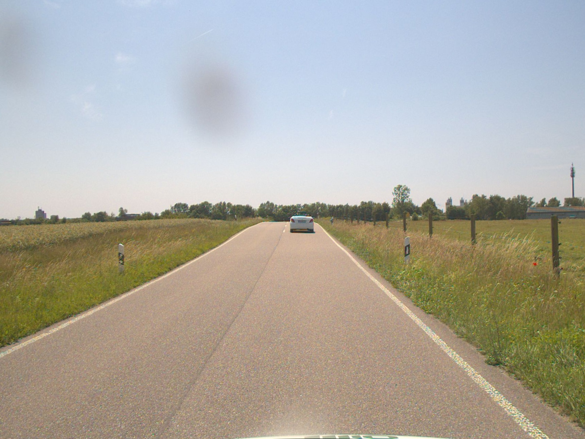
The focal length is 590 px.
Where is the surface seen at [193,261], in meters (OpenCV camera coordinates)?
(-3.42, 1.38, 20.63)

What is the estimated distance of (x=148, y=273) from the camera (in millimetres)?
15784

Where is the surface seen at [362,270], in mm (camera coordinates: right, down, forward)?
(1910, 1333, 15943)

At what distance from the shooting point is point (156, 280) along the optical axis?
15163mm

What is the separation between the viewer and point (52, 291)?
1118 cm

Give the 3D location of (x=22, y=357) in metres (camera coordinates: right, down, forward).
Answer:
(-3.16, 1.54, 7.07)

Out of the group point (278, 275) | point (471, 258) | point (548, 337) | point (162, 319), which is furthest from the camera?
point (278, 275)

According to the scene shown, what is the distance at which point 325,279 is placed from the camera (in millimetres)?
13860

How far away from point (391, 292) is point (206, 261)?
10.5 meters

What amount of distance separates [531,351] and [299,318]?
3733 mm

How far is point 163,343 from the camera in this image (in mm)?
7290

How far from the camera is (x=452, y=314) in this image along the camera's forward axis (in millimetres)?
8542

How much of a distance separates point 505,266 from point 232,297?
5.59m

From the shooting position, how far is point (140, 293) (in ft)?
41.2

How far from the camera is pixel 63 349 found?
7375mm

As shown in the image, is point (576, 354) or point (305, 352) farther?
point (305, 352)

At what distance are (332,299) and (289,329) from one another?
288 cm

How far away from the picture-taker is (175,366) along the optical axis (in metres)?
6.10

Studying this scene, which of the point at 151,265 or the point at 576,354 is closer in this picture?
the point at 576,354

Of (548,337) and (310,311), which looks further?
(310,311)

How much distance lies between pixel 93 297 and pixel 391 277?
21.4 feet

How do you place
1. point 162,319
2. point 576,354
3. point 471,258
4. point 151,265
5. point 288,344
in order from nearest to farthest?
point 576,354
point 288,344
point 162,319
point 471,258
point 151,265

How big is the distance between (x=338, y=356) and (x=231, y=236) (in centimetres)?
3065
